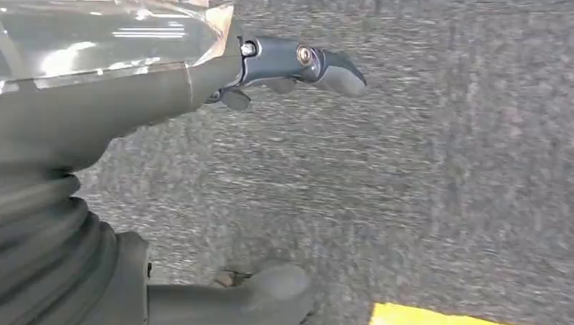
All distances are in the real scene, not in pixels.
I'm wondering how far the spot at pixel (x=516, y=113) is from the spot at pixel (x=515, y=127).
1.3 cm

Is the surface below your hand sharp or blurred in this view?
It looks streaked and blurred, as if the camera was moving.

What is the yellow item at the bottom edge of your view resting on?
It appears to be lying on the grey, carpet-like surface.

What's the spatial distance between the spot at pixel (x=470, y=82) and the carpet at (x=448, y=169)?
7.7 cm

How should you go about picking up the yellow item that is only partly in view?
Bring it fully into view first, then grip gently.

